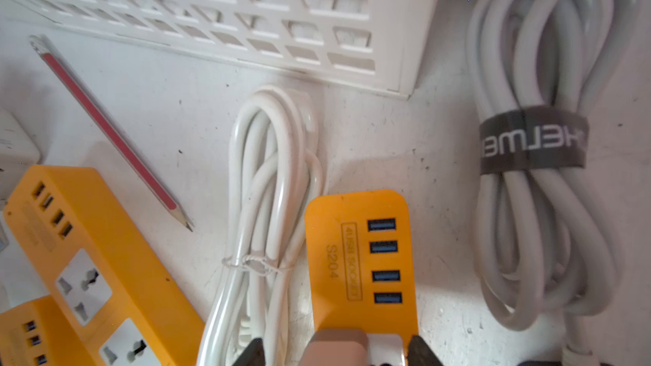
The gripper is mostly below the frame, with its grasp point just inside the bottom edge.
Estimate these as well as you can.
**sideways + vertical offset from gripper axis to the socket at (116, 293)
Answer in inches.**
Left 5.2 inches, down 1.0 inches

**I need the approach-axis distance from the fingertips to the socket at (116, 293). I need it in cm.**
5.2 centimeters

